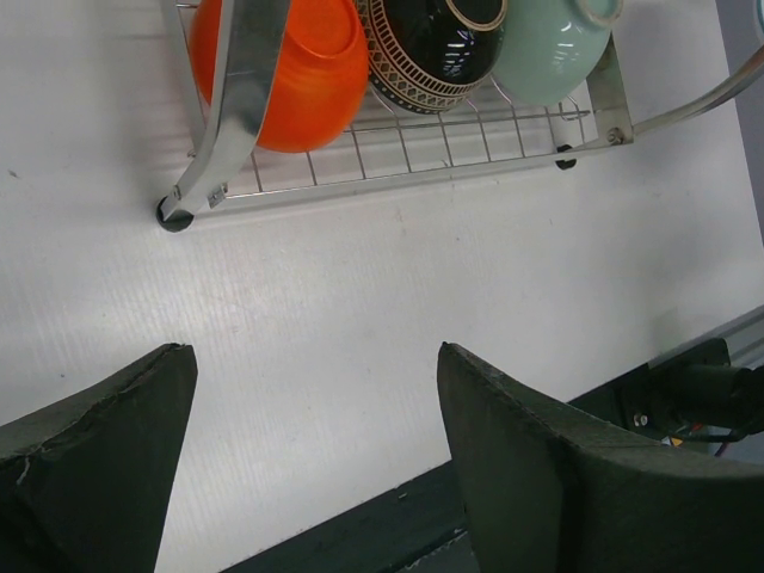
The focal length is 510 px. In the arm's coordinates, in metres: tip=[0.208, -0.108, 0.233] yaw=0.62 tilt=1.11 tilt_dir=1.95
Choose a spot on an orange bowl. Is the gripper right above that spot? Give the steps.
Orange bowl: at (320, 84)
Where the gripper would land: (166, 373)
Error right in the image ≈ 0.054 m
Error up in the image ≈ 0.157 m
Image right, in the arm's axes = (cos(yaw), sin(yaw)) = (cos(0.62), sin(0.62)) = (0.814, 0.581)
Image up, in the arm's axes = (-sin(yaw), cos(yaw)) = (-0.581, 0.814)
Move = error right × image right + error up × image up = 0.054 × (0.814, 0.581) + 0.157 × (-0.581, 0.814) = (-0.047, 0.159) m
Target = tip + move = (0.208, -0.108) + (-0.047, 0.159) = (0.161, 0.051) m
Distance to move = √((-0.047)² + 0.159²) = 0.166 m
Lined up (within 0.02 m)? 0.166 ≥ 0.02, so no
